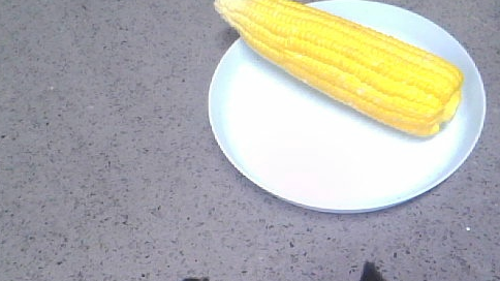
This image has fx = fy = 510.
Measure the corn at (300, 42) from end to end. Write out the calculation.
Actual size ≈ 18.4 cm
Edges: (215, 5), (456, 109)
Size in pixels = √((456 − 215)² + (109 − 5)²) = 262 px
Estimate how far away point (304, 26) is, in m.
0.330
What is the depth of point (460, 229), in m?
0.305
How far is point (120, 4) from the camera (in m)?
0.435
